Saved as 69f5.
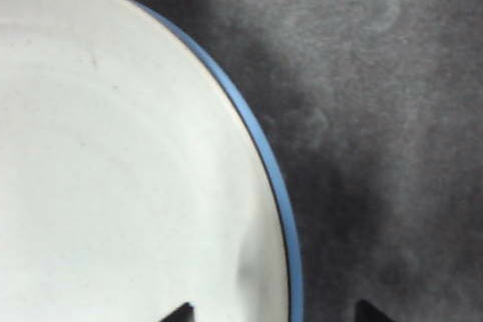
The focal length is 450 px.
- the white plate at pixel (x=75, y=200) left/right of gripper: left
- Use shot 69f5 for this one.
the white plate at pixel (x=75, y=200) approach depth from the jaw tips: 2 inches
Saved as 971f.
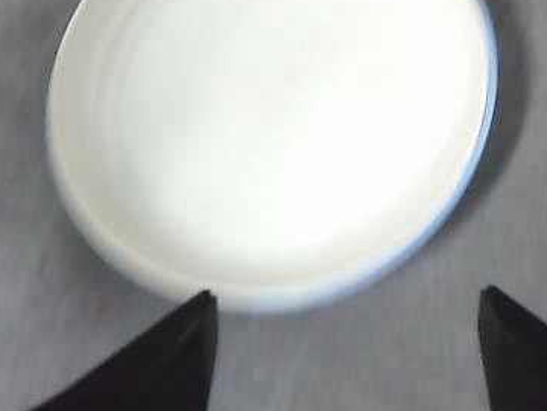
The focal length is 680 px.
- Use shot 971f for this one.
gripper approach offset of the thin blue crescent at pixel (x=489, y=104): 6 inches
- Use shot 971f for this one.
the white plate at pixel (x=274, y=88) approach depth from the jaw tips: 9 inches
